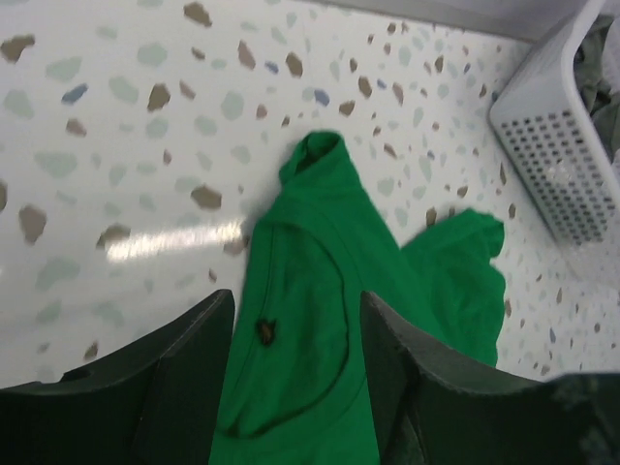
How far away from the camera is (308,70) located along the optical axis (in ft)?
0.996

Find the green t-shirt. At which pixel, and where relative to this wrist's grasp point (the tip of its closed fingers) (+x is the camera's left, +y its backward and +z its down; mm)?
(329,291), offset (-18, -131, 17)

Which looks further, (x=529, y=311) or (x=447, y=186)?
(x=529, y=311)

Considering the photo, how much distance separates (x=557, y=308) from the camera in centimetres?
48.4

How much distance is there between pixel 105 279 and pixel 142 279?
0.81 inches

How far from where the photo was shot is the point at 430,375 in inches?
2.78

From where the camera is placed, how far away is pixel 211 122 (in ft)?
0.851

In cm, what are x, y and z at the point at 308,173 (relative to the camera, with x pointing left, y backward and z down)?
(0.5, -26.9, -4.4)

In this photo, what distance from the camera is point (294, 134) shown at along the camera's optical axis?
293 mm

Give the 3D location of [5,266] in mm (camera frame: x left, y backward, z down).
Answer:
(164, -196, 16)

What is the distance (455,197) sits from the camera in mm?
390

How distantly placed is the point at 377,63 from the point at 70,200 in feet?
0.893

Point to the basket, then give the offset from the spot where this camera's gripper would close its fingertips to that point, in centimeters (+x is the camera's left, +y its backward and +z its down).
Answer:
(552,165), offset (-25.6, -24.4, -9.8)

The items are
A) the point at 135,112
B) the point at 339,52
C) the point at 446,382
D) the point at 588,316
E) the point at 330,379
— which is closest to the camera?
the point at 446,382

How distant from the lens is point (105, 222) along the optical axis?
0.222m

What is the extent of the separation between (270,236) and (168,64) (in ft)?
0.434

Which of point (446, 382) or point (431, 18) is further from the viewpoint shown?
point (431, 18)

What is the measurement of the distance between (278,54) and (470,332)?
293 millimetres

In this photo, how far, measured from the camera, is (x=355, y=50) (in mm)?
331
